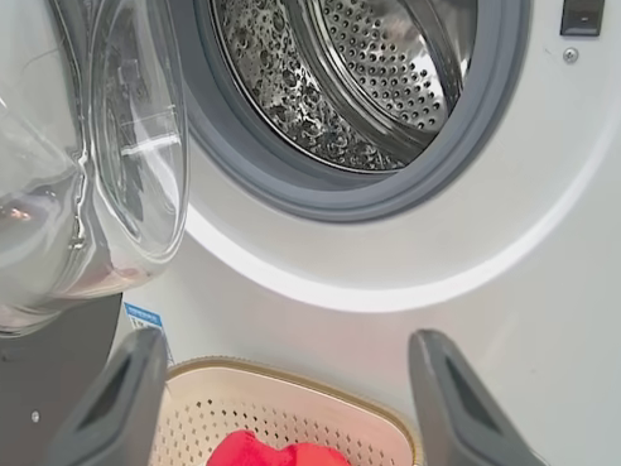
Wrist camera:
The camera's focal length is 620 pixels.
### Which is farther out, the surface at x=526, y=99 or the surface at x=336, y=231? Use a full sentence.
When the surface at x=526, y=99 and the surface at x=336, y=231 are compared by camera distance, the farther is the surface at x=336, y=231.

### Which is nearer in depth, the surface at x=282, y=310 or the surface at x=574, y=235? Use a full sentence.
Looking at the surface at x=282, y=310 and the surface at x=574, y=235, the camera sits closer to the surface at x=574, y=235.

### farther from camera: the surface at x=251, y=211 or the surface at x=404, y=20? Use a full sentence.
Between the surface at x=251, y=211 and the surface at x=404, y=20, the object deeper in the scene is the surface at x=404, y=20.

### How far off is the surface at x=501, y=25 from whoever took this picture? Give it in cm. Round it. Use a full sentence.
The surface at x=501, y=25 is at a depth of 37 cm.

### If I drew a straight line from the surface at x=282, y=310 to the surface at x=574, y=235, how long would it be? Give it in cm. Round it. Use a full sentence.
From the surface at x=282, y=310 to the surface at x=574, y=235 it is 26 cm.

